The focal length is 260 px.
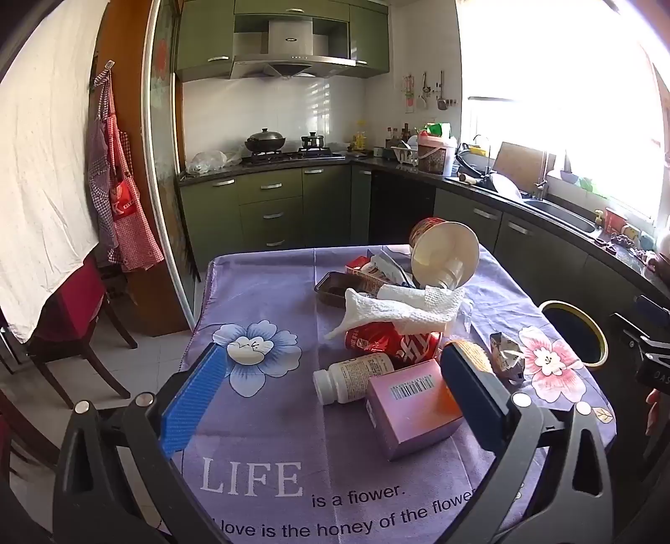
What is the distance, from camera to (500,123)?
1204 millimetres

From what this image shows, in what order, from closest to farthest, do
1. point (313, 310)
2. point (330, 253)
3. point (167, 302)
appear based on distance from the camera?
point (313, 310) < point (330, 253) < point (167, 302)

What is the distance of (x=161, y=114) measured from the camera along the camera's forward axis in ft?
3.306

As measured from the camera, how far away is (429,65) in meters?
1.403

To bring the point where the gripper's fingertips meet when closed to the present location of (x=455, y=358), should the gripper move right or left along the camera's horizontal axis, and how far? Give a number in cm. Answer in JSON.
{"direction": "right", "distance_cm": 4.9}

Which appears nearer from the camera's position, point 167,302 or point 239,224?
point 167,302

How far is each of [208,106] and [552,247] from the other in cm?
239.2

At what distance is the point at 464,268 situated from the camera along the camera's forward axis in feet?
1.395

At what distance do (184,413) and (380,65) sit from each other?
247.6 centimetres

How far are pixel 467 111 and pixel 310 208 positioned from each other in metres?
1.382

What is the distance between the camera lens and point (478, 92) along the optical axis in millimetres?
1219

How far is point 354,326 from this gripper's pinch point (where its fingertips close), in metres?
0.158

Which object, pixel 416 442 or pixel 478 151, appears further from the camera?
pixel 478 151

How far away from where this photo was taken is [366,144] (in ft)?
7.293

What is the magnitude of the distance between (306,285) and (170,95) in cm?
177.7

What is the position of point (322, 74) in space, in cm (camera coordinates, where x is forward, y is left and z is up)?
(176.7, 9.0, 175.4)

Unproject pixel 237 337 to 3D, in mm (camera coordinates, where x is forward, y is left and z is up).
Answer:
(352, 139, -93)

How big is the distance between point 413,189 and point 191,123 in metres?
1.792

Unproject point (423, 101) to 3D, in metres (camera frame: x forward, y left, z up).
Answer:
(1.611, -0.716, 1.360)

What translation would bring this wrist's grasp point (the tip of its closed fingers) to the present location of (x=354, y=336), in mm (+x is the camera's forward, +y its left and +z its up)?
(164, -25, -38)

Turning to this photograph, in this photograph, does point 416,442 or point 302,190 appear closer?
point 416,442

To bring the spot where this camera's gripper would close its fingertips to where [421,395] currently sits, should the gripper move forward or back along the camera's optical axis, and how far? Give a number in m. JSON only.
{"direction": "forward", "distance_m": 0.082}

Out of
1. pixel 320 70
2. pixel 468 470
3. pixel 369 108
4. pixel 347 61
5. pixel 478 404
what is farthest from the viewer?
pixel 369 108

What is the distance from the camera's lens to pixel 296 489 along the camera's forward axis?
0.175 m

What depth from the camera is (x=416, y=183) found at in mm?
1283

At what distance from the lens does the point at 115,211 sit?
80.1 cm

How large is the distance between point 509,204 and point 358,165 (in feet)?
3.907
